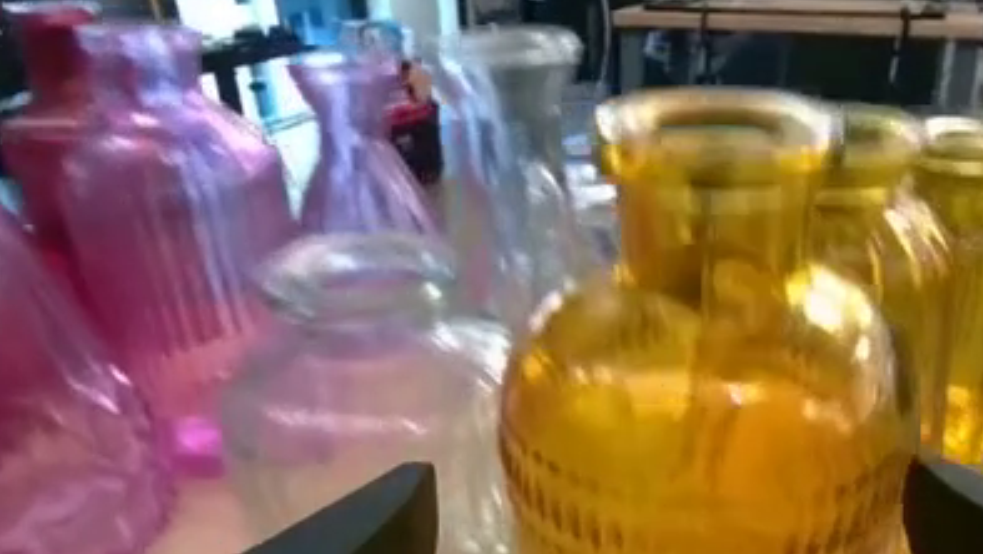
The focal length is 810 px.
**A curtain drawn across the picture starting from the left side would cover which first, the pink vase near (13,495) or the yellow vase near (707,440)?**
The pink vase.

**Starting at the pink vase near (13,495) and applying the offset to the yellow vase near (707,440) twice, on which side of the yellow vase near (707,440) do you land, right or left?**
Right.

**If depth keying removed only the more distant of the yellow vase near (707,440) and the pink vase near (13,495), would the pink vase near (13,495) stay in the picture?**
No.

